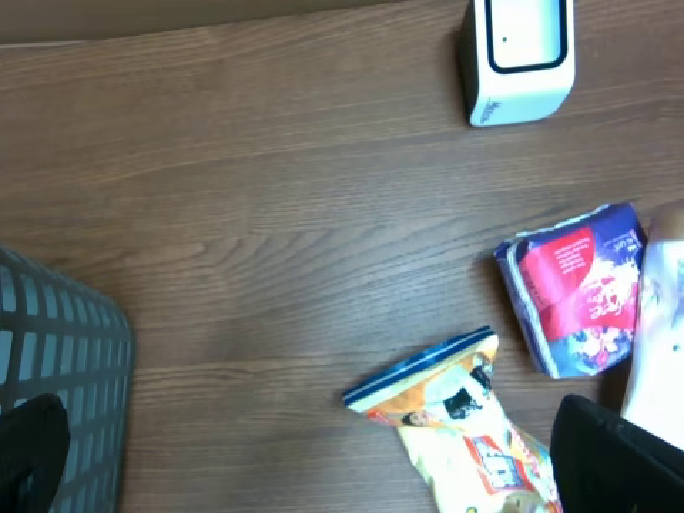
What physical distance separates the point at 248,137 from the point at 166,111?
0.100m

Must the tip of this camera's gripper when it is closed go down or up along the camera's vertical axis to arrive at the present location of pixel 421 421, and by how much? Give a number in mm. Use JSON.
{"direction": "down", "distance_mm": 107}

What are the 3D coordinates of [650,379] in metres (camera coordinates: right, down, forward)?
(0.242, 0.097, 0.383)

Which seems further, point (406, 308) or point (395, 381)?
point (406, 308)

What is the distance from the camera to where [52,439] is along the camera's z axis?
3.41 inches

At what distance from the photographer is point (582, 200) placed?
0.491 meters

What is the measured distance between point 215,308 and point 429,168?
26.5cm

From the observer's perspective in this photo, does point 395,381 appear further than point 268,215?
No

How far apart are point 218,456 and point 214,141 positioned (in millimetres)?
325

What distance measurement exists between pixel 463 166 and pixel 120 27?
42.2cm

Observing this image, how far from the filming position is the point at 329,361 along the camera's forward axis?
17.90 inches

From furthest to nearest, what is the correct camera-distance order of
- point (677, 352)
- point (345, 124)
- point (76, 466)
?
point (345, 124) > point (677, 352) > point (76, 466)

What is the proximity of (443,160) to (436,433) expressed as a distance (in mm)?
271

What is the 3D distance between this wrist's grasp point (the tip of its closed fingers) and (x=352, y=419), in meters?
0.371

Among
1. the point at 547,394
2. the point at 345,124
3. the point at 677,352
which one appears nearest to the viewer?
the point at 677,352

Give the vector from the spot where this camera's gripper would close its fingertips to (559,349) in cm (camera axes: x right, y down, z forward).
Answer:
(18.9, 4.4, 30.4)

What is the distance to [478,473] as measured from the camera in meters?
0.411

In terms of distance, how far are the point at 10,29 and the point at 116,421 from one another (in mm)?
474

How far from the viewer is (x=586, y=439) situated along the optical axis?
0.081m

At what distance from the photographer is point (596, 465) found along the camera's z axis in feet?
0.253

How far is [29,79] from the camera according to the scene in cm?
50.6

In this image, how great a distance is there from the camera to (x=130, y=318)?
1.504 ft

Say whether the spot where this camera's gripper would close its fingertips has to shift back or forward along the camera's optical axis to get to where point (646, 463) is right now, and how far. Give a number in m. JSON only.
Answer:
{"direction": "back", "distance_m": 0.025}

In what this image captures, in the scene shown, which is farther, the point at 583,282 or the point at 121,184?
the point at 121,184

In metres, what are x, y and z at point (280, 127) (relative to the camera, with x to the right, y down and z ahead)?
(-0.068, -0.140, 0.500)

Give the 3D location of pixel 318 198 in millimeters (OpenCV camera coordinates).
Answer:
(-26, -60, 486)

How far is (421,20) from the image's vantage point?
526mm
